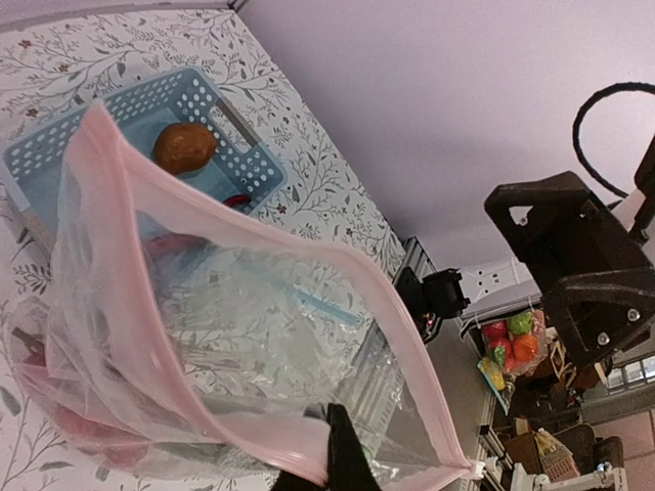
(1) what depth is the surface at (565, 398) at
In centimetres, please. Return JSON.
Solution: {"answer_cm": 350.1}
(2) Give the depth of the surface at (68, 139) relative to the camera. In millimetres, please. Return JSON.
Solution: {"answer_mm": 290}
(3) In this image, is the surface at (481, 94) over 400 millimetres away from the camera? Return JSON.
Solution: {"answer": true}
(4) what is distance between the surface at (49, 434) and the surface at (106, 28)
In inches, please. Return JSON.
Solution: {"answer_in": 21.8}
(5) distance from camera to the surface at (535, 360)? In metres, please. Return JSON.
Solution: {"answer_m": 0.813}
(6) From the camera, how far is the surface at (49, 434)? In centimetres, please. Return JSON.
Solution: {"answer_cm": 21.5}
